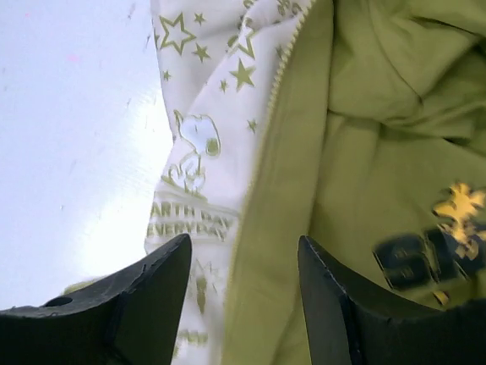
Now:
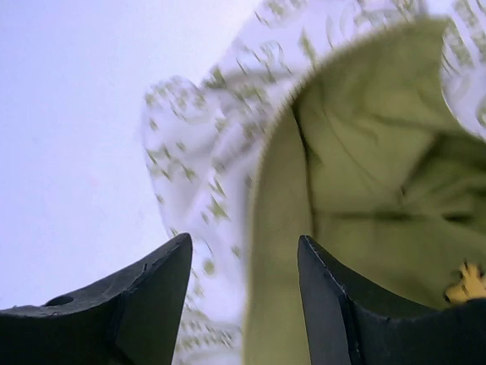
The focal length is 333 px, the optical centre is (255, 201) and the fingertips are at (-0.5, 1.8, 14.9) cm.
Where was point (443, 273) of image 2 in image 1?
[435, 189]
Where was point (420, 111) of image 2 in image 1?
[469, 11]
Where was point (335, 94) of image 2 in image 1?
out of view
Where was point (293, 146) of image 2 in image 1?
[323, 36]
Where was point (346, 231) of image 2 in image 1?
[354, 139]
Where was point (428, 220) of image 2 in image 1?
[434, 135]
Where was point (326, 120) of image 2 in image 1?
[366, 7]
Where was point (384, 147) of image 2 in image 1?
[418, 48]
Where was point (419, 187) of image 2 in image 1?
[436, 99]
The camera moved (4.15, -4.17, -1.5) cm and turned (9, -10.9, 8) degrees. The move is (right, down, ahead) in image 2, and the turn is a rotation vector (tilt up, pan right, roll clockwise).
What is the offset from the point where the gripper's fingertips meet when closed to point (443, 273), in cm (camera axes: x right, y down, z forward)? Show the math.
Match in image 1: (435, 189)
Lens distortion: small
Corrected for the turn = (435, 189) rotated by (-9, 10.9, -8) degrees = (527, 210)
Disparity in x = 527 - 443 = 84 px
Pixels from centre = 527 - 255 = 272 px
Depth = (focal length × move right - pixels from centre × move ahead) / disparity = (333 × 4.15 - 272 × (-1.5)) / 84 = (1381.95 - (-408)) / 84 = 1789.95 / 84 = 21.3 cm
Right of the camera ≈ 12.2 cm
Down from the camera ≈ 4.6 cm
Offset = (right, down, depth) - fingertips = (12.2, 4.6, 21.3) - (-0.5, 1.8, 14.9) = (12.7, 2.8, 6.4) cm
Is that point where the fingertips would close? no
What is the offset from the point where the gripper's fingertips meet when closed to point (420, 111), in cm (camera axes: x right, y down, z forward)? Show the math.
Match in image 1: (469, 11)
Lens distortion: small
Corrected for the turn = (469, 11) rotated by (-9, 10.9, -8) degrees = (518, 21)
Disparity in x = 518 - 420 = 98 px
Pixels from centre = 518 - 255 = 263 px
Depth = (focal length × move right - pixels from centre × move ahead) / disparity = (333 × 4.15 - 263 × (-1.5)) / 98 = (1381.95 - (-394.5)) / 98 = 1776.45 / 98 = 18.1 cm
Right of the camera = (x - centre x) × depth / focal length = (420 - 255) × 18.1 / 333 = 9.0 cm
Down from the camera = (y - centre y) × depth / focal length = (111 - 201) × 18.1 / 333 = -4.9 cm
Offset = (right, down, depth) - fingertips = (9.0, -4.9, 18.1) - (-0.5, 1.8, 14.9) = (9.5, -6.7, 3.2) cm
Is that point where the fingertips would close? no
